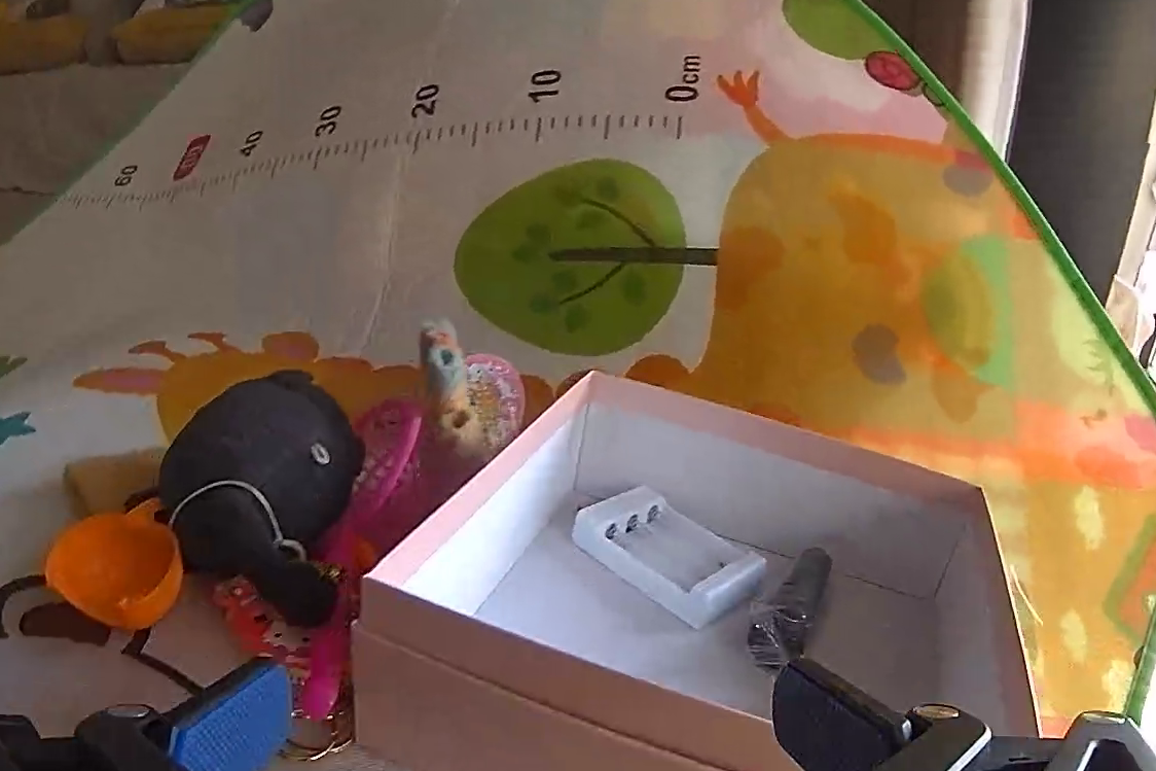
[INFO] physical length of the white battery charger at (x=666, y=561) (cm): 8
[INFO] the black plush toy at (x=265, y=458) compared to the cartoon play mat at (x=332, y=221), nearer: black plush toy
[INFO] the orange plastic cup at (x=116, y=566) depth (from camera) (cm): 26
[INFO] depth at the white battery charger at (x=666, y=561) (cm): 33
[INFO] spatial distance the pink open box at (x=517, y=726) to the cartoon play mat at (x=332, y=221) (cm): 48
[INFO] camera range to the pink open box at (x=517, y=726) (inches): 8
